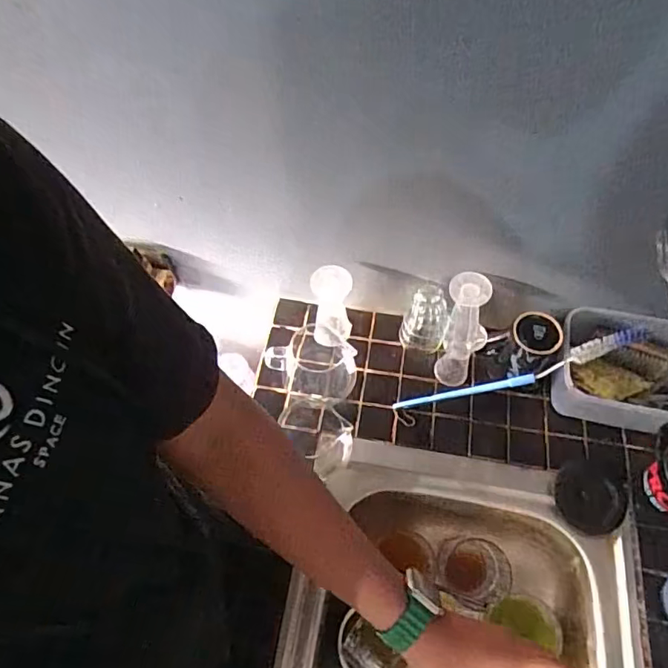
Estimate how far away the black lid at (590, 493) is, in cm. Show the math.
Edge pixels: (590, 460), (590, 536)
Physical span parallel to the image plane: about 9.5 cm
Apparent span = 536 - 460 = 76 px
Focal length: about 520 px
Depth = focal length * physical span / apparent span = 520 * 9.5 / 76 = 65.0 cm
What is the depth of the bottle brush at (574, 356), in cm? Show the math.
Edge pixels: (394, 410), (645, 330)
Physical span parallel to the image plane: about 34.1 cm
Apparent span = sqrt((645 - 394)^2 + (410 - 330)^2) = 263 px
Depth = focal length * physical span / apparent span = 520 * 34.1 / 263 = 67.4 cm
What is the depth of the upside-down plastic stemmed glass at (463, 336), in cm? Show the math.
Edge pixels: (474, 272), (454, 387)
Physical span parallel to the image plane: about 15.9 cm
Apparent span = sqrt((474 - 454)^2 + (387 - 272)^2) = 117 px
Depth = focal length * physical span / apparent span = 520 * 15.9 / 117 = 70.7 cm
